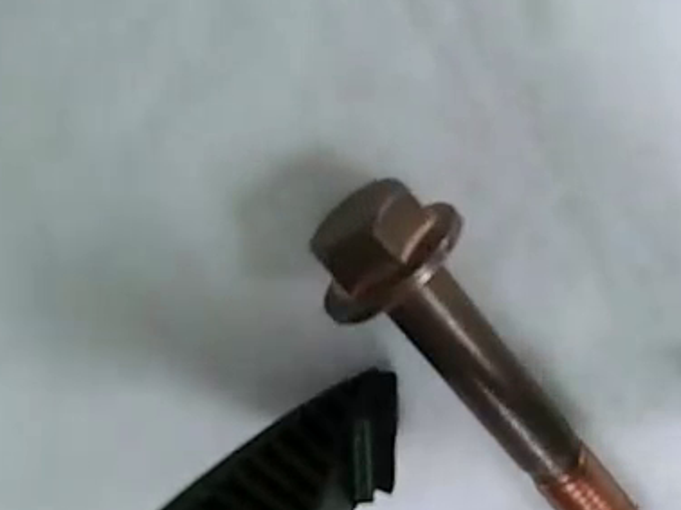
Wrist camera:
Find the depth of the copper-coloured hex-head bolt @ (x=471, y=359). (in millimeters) 117
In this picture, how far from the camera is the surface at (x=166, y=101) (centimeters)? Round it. 11
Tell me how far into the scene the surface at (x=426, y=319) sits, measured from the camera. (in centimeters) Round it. 11
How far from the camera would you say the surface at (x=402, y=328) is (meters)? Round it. 0.12
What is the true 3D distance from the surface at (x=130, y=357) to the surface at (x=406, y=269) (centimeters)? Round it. 4
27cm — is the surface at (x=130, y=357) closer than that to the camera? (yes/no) Yes.
